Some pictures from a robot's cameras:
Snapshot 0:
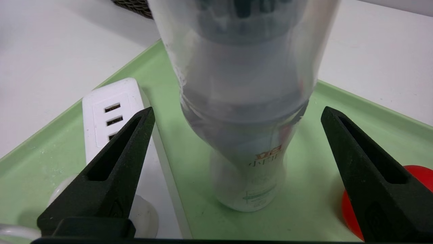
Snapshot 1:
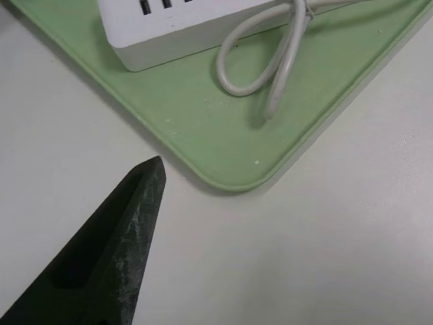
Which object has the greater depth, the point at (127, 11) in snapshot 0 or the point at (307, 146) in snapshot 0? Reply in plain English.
The point at (127, 11) in snapshot 0 is the more distant one.

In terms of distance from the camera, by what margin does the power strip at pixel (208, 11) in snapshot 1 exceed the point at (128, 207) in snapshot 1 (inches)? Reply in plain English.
About 6.1 in further away.

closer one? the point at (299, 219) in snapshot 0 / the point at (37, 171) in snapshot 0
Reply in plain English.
The point at (299, 219) in snapshot 0, by the look of it.

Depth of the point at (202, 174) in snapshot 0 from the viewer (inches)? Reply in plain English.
Approximately 6.6 in.

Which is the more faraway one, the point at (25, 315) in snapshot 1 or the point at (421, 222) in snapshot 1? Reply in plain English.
The point at (421, 222) in snapshot 1 is further.

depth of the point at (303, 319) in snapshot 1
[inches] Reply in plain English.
Depth: 8.9 in.

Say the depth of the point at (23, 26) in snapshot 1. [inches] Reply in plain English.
I'd estimate 12.4 in.

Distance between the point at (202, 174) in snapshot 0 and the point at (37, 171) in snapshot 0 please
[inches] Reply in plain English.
Just about 5.6 in.

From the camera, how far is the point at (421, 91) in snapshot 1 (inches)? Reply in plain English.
That's 10.0 in.

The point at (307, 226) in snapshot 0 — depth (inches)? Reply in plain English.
I'd estimate 5.5 in.

